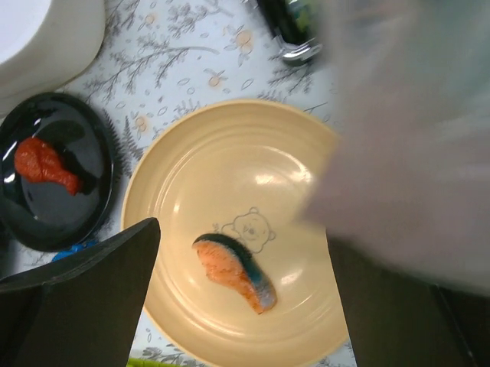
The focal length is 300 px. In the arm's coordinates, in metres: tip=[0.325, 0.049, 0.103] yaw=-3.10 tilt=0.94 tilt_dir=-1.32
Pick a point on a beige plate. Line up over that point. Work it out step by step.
Beige plate: pixel (232, 171)
Where the gripper would land: (276, 215)
Offset right in the picture ~ -0.036 m
Offset up in the picture ~ 0.035 m
Picture right, in the arm's axes = (cos(yaw), sin(yaw)) = (cos(-3.10), sin(-3.10)) = (-0.999, -0.042)
Picture up, in the arm's axes = (-sin(yaw), cos(yaw)) = (0.042, -0.999)
Move = offset right * picture right + offset up * picture up = -0.036 * (-0.999, -0.042) + 0.035 * (0.042, -0.999) = (0.037, -0.033) m
Target = tip + move = (0.325, 0.049) + (0.037, -0.033) = (0.362, 0.016) m
Length of the move = sqrt(0.037**2 + (-0.033)**2) = 0.050 m
Lined up already (within 0.02 m)? 0.050 >= 0.02, so no
